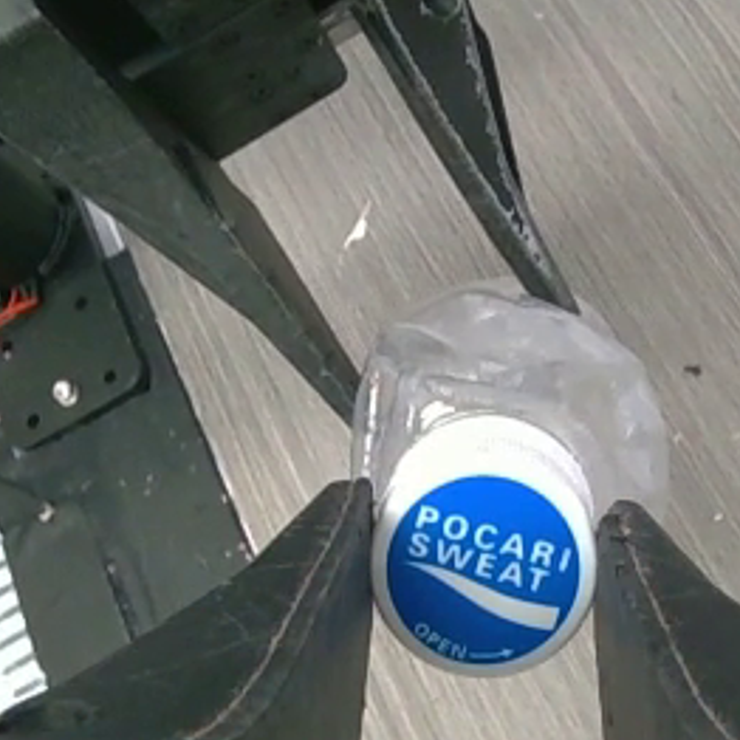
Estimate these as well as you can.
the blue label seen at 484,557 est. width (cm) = 2.3
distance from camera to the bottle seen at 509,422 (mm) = 145
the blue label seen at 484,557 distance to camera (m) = 0.137
